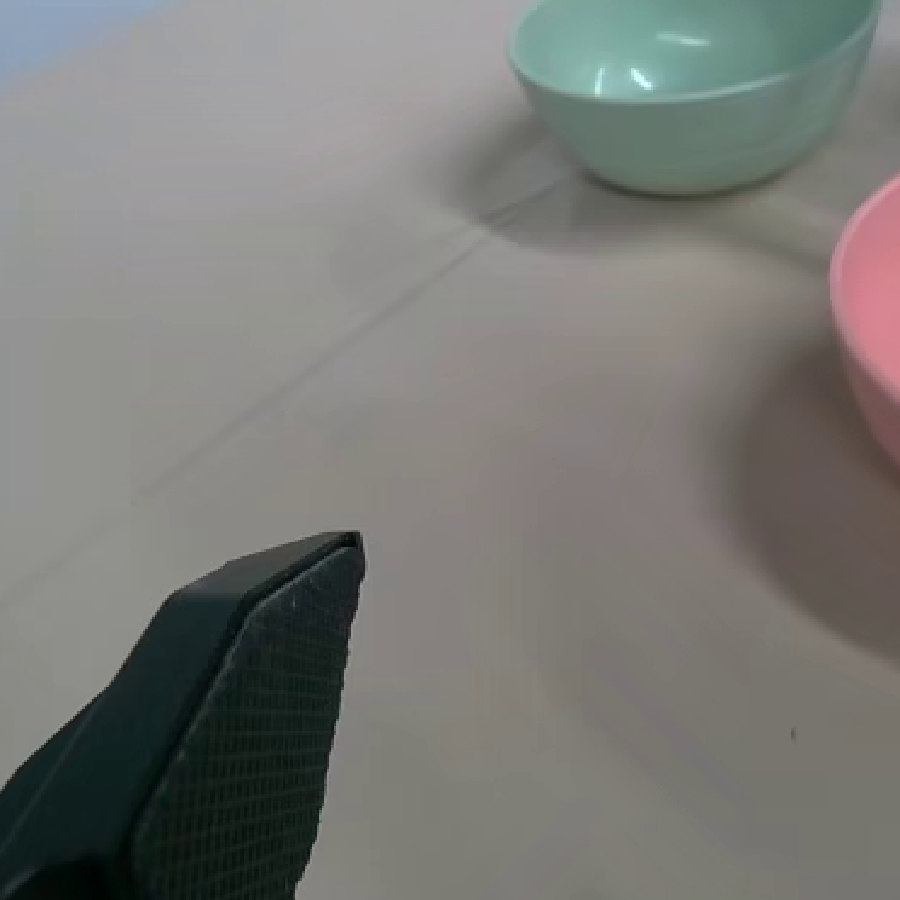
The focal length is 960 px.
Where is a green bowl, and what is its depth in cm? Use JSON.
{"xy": [695, 68], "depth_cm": 39.5}
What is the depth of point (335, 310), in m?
0.339
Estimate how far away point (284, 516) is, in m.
0.274
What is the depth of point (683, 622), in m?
0.224
